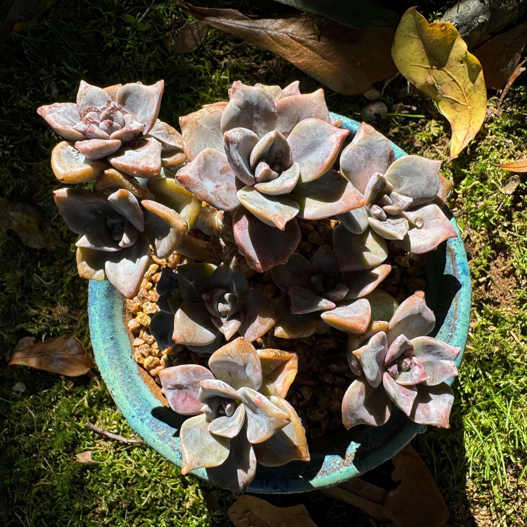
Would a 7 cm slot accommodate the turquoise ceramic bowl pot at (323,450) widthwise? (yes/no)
no
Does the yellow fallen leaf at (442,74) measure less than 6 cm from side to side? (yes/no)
yes
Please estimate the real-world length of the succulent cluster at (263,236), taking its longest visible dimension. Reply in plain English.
Along its longest axis, the succulent cluster at (263,236) measures 19.2 cm.
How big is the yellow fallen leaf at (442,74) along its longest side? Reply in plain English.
The longest side of the yellow fallen leaf at (442,74) is approximately 7.3 cm.
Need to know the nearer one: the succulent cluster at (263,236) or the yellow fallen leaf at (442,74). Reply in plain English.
In this photo, of the succulent cluster at (263,236) and the yellow fallen leaf at (442,74), the one closer to the camera is the succulent cluster.
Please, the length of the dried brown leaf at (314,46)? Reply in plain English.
At its longest, the dried brown leaf at (314,46) measures roughly 12.3 cm.
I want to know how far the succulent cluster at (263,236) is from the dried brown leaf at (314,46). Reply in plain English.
The segment joining the succulent cluster at (263,236) and the dried brown leaf at (314,46) has a length of 18.0 cm.
